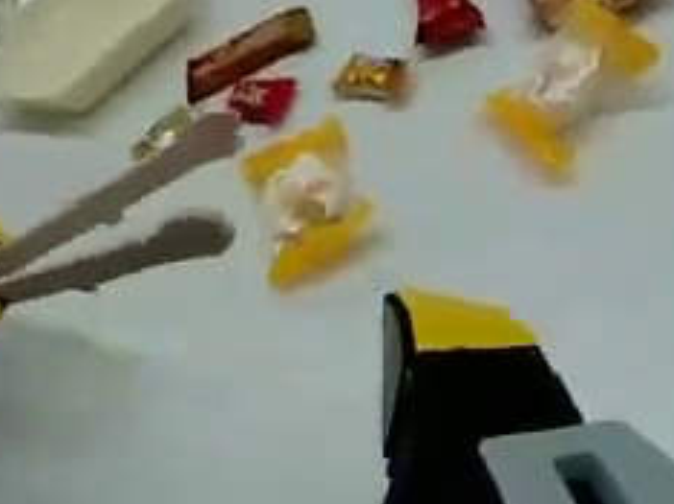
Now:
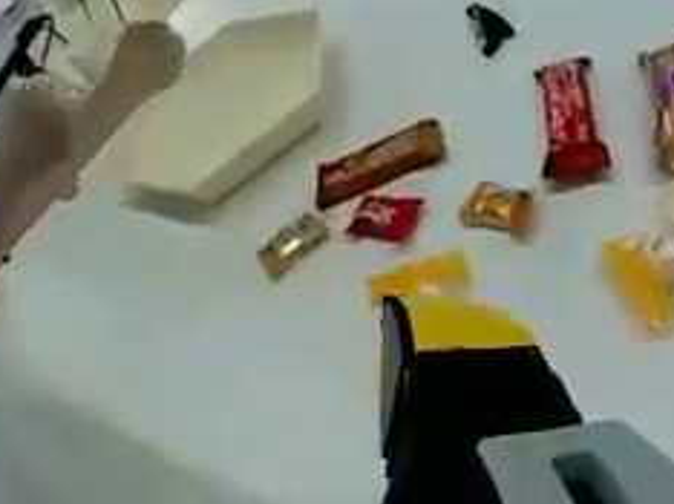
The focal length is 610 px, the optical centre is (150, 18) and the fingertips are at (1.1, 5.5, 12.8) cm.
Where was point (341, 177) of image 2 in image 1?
[210, 68]
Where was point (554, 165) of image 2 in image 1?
[426, 33]
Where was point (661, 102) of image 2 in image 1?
out of view
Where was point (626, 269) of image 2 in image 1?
[511, 116]
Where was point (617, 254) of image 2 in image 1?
[500, 105]
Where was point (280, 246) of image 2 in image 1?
[154, 140]
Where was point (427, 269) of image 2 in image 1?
[303, 142]
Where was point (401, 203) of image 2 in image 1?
[273, 83]
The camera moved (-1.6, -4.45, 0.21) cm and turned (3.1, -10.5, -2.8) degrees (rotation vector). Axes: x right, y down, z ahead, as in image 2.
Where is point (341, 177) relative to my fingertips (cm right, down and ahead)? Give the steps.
In image 1: (210, 68)
Lens distortion: too large to triangulate
Depth by eye ≈ 34.6 cm
Right of the camera ≈ 11.5 cm
Down from the camera ≈ 9.6 cm
Offset = (right, down, depth) − fingertips = (11.5, 9.6, 34.6) − (1.1, 5.5, 12.8) = (10.4, 4.1, 21.8) cm
Would the fingertips close on that exact spot? no
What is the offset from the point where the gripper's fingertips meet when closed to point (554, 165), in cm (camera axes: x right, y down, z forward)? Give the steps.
In image 1: (426, 33)
Lens distortion: too large to triangulate
Depth by eye ≈ 25.0 cm
Right of the camera ≈ 20.2 cm
Down from the camera ≈ 7.4 cm
Offset = (right, down, depth) − fingertips = (20.2, 7.4, 25.0) − (1.1, 5.5, 12.8) = (19.1, 1.9, 12.2) cm
Would the fingertips close on that exact spot? no
